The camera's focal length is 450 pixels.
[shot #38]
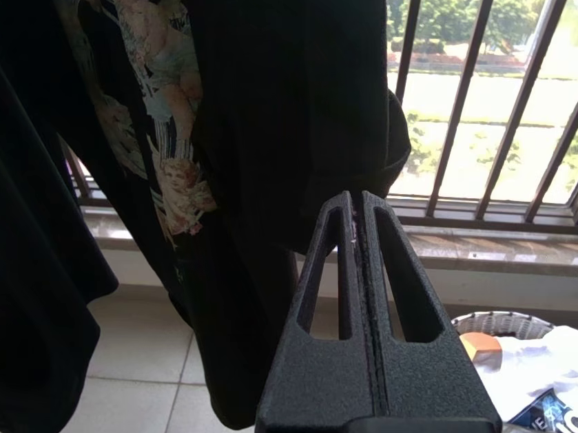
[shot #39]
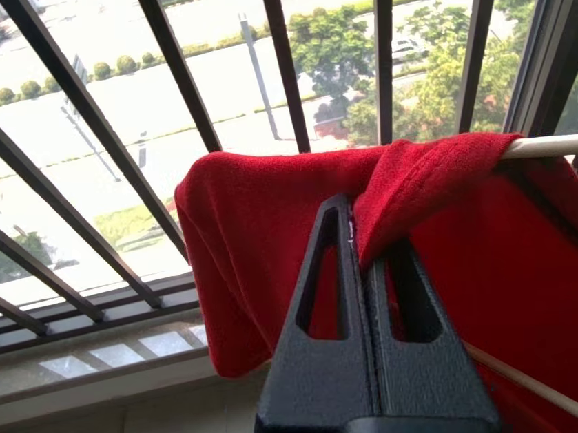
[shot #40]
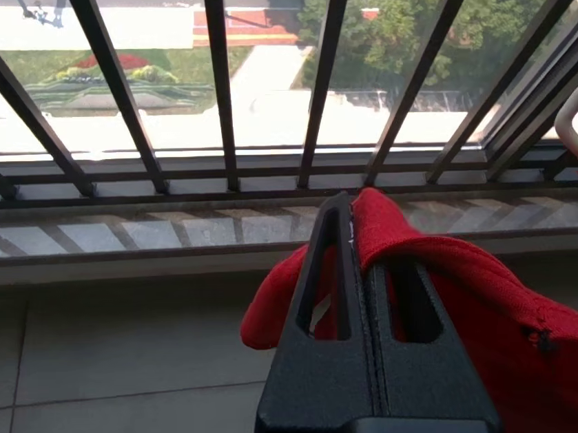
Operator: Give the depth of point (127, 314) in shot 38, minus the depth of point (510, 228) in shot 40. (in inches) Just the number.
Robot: 16.7
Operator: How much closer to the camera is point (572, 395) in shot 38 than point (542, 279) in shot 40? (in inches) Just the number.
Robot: 17.6
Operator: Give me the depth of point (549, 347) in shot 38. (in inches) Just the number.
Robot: 33.1
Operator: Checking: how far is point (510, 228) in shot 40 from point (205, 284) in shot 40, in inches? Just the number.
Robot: 29.6
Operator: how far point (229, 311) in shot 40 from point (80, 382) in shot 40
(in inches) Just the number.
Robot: 15.0
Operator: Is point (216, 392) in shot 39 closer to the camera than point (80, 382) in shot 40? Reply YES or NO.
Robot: NO.
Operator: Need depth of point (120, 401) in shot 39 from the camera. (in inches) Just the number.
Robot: 52.1
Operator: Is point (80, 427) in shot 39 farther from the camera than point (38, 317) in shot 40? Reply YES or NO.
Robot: YES.
